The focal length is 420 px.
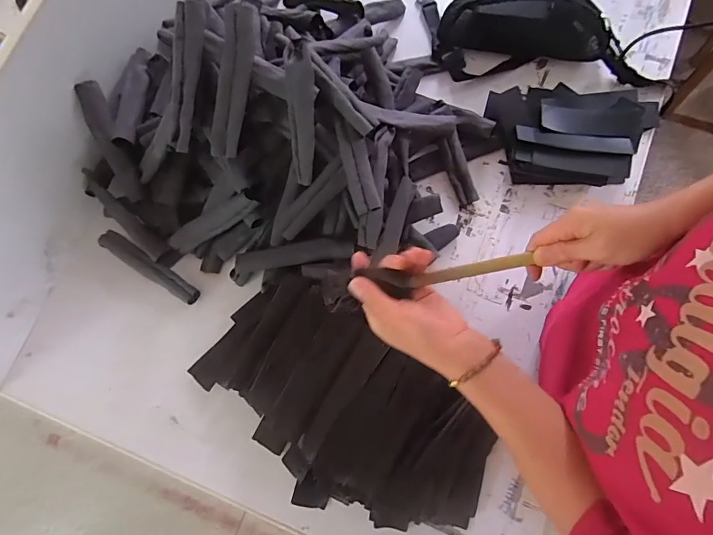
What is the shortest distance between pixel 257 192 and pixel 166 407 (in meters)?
0.371

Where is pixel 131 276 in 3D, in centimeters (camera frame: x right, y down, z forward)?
(-38.3, 1.5, 72.2)

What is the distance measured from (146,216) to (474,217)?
0.556 m

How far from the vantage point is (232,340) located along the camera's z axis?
665 mm

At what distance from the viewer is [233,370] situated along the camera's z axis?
634 millimetres

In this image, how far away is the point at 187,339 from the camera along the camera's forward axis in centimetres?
69.9

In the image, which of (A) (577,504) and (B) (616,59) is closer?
(A) (577,504)

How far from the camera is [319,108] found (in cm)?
60.2

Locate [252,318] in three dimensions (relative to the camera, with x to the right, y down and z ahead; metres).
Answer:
(-0.167, 0.082, 0.674)

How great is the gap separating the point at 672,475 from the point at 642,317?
0.116 meters

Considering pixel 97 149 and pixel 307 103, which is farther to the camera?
pixel 97 149

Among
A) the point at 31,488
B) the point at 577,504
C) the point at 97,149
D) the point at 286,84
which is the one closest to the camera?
the point at 577,504

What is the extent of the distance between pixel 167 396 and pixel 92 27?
878 mm

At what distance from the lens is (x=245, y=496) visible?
0.628m

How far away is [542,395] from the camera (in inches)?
15.36

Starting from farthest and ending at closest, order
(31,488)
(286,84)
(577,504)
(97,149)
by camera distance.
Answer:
(31,488), (97,149), (286,84), (577,504)

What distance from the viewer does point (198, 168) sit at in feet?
2.262

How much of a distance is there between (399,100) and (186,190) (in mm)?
394

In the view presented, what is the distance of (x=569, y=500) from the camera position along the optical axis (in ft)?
1.146

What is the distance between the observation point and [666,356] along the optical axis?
272mm

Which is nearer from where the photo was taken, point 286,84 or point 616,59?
point 286,84

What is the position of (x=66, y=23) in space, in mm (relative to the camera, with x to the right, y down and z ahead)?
(-644, -544, 947)

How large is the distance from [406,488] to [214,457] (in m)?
0.305
